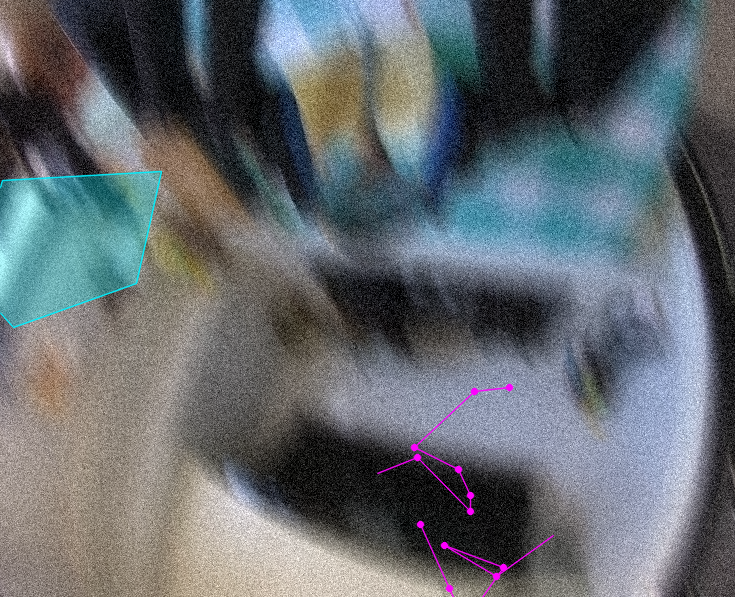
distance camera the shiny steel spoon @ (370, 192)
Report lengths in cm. 11.5 cm
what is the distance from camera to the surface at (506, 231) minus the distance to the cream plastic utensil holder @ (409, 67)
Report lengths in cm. 35.7 cm
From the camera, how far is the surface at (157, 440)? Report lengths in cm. 79.9 cm
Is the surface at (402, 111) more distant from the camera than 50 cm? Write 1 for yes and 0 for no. 0
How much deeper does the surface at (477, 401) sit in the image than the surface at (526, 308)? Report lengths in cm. 28.7 cm
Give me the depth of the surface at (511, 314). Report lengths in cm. 80.8 cm
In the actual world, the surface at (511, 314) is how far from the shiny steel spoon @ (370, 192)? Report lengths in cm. 79.9 cm
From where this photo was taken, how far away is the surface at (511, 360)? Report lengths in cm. 107.7 cm
